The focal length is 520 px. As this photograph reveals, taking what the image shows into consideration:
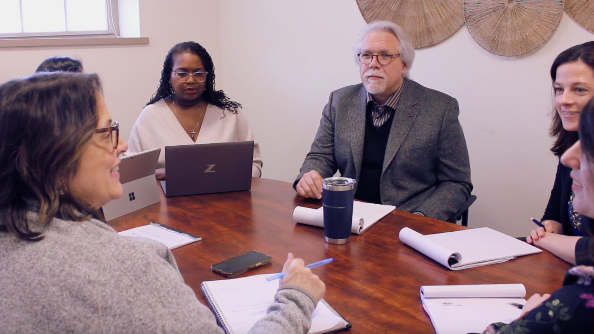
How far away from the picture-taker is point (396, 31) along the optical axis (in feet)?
8.02

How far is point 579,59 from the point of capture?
184cm

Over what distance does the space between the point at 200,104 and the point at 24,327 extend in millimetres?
2000

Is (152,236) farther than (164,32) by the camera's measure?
No

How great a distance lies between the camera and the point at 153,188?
6.34 feet

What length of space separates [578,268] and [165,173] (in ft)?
5.04

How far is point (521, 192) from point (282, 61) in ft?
5.97

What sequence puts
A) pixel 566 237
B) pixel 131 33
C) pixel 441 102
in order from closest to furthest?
1. pixel 566 237
2. pixel 441 102
3. pixel 131 33

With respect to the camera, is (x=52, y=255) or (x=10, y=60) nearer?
(x=52, y=255)

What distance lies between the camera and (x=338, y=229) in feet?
4.95

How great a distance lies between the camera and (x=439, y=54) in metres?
2.83

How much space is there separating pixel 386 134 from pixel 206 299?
1.42m

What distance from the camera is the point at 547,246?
1.47 meters

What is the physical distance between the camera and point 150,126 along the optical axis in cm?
261

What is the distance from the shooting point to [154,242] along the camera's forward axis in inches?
41.3

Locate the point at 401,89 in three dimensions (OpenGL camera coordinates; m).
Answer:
(0.49, 0.36, -2.43)

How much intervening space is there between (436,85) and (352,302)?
76.9 inches

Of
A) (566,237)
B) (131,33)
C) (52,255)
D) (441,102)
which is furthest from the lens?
(131,33)

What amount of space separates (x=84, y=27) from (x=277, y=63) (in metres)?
1.30

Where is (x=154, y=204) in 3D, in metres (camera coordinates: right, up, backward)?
(-0.53, -0.14, -1.94)

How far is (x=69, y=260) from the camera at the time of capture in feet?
2.73

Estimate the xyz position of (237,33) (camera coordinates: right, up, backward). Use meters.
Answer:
(-0.44, 0.99, -3.86)

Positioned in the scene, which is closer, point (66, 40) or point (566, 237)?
point (566, 237)
